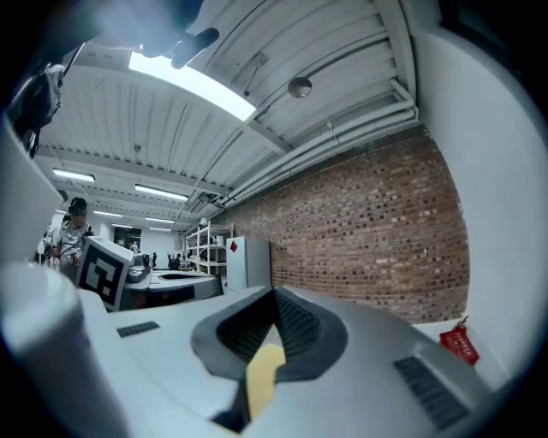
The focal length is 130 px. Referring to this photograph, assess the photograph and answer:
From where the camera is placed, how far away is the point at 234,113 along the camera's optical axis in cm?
94.0

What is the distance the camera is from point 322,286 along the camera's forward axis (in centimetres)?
146.2

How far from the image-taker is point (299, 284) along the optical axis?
1680 mm

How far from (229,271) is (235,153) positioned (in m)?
1.872

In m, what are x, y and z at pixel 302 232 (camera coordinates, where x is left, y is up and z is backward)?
(-0.378, -0.166, -1.765)

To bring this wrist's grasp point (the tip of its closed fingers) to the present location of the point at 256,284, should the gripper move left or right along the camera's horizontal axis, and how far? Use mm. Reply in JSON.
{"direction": "left", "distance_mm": 263}

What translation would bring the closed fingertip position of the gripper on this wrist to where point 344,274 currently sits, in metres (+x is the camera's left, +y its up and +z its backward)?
(-0.798, -0.564, -1.208)

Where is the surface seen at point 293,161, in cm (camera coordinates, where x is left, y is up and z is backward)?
(-24.2, 80.4, -165.5)

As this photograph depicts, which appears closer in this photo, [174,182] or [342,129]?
[342,129]

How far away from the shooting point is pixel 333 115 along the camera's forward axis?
1265mm

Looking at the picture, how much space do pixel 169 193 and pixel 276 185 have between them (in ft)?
7.185

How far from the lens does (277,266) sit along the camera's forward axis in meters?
1.973

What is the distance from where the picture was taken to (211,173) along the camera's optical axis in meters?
2.320

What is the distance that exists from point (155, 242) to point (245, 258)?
187.20 inches

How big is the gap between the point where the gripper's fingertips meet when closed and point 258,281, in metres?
1.861

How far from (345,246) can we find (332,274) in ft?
1.194

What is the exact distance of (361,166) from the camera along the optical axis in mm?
1316

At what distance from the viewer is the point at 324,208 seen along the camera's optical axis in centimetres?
159.1

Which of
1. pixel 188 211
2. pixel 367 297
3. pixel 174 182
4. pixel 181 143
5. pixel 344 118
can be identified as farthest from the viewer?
pixel 188 211

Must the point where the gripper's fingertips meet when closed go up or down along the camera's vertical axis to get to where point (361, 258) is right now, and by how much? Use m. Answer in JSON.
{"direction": "down", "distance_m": 0.364}

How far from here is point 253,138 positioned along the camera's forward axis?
1.627 m

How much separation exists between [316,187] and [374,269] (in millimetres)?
1225

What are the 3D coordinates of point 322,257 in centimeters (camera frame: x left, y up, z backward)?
(-58.5, -47.0, -152.5)

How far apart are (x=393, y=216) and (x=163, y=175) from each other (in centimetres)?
352.9

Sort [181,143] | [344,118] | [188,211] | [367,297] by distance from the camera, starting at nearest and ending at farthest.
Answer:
[367,297] < [344,118] < [181,143] < [188,211]

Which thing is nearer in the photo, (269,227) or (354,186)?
(354,186)

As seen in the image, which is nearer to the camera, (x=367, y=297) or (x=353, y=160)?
(x=367, y=297)
